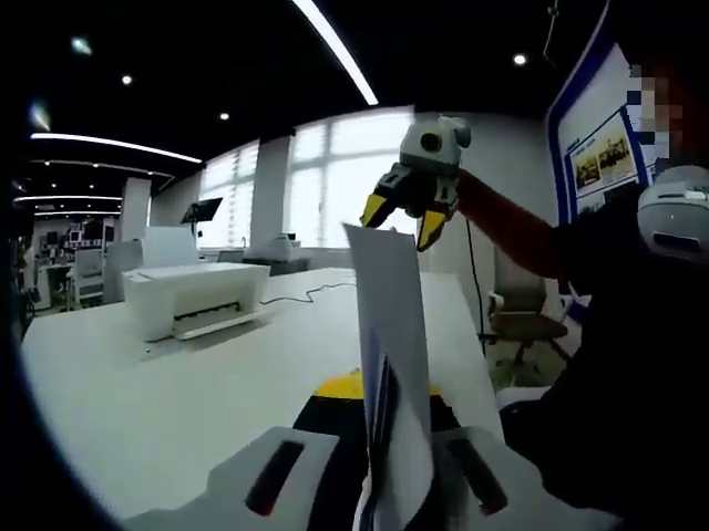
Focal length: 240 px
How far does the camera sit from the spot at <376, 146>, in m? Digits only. 2.55
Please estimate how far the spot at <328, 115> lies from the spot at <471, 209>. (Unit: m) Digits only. 3.11
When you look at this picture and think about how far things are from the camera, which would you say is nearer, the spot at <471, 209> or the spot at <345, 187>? spot at <471, 209>
